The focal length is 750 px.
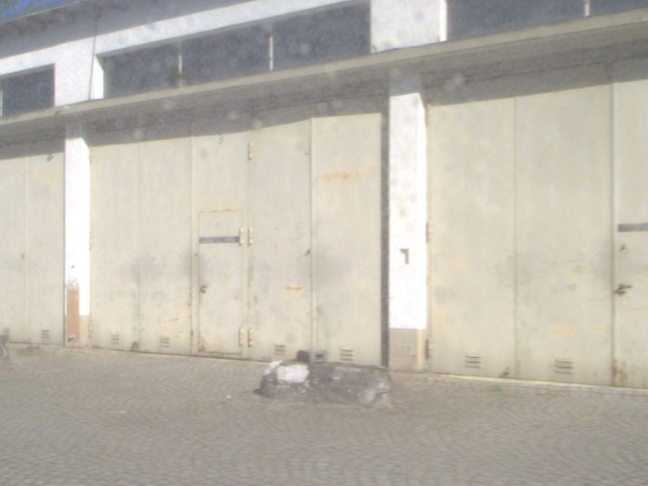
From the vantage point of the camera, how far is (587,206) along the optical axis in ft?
29.1

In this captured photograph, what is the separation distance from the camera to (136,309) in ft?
39.7

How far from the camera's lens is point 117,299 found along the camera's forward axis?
12273mm

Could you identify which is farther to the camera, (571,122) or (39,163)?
(39,163)

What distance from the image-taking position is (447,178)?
9.66m

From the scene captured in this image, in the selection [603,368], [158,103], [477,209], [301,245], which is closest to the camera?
[603,368]

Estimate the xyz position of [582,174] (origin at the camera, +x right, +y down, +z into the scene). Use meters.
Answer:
(2.93, -0.74, 8.90)

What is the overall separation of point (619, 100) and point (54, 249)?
9.29 m

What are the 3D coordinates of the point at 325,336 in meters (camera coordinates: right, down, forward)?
(0.00, 1.25, 10.41)

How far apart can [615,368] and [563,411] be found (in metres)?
1.53

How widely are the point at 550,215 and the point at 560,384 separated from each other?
189cm

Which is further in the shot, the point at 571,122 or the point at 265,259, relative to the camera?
the point at 265,259

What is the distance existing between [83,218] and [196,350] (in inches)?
124

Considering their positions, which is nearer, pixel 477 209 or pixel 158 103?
pixel 477 209

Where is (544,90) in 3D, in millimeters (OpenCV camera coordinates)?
(2561, -1707, 9138)

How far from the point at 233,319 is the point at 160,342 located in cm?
150

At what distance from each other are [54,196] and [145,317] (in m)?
2.93

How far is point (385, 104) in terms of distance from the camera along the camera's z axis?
398 inches

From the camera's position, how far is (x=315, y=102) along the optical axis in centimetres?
1056

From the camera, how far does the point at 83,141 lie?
41.4 feet

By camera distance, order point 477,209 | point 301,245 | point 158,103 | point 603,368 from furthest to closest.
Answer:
point 158,103
point 301,245
point 477,209
point 603,368

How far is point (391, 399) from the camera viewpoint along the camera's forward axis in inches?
296

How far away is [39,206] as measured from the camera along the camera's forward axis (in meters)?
13.2
